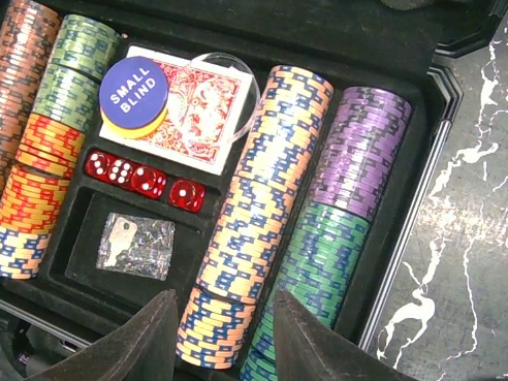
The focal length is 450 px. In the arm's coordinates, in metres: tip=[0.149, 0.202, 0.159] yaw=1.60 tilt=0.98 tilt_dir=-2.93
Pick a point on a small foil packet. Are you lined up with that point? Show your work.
Small foil packet: at (135, 251)
Where the gripper would land if it went straight down: (284, 290)
Error right in the image ~ -0.100 m
Error up in the image ~ 0.028 m
Image right, in the arm's axes = (cos(yaw), sin(yaw)) = (cos(1.60), sin(1.60)) = (-0.029, 1.000)
Image up, in the arm's axes = (-sin(yaw), cos(yaw)) = (-1.000, -0.029)
Move = error right * image right + error up * image up = -0.100 * (-0.029, 1.000) + 0.028 * (-1.000, -0.029) = (-0.025, -0.101) m
New position = tip + move = (0.149, 0.202) + (-0.025, -0.101) = (0.124, 0.101) m
Length of the move = sqrt((-0.025)**2 + (-0.101)**2) = 0.104 m
Lined up (within 0.02 m)? 0.104 >= 0.02, so no
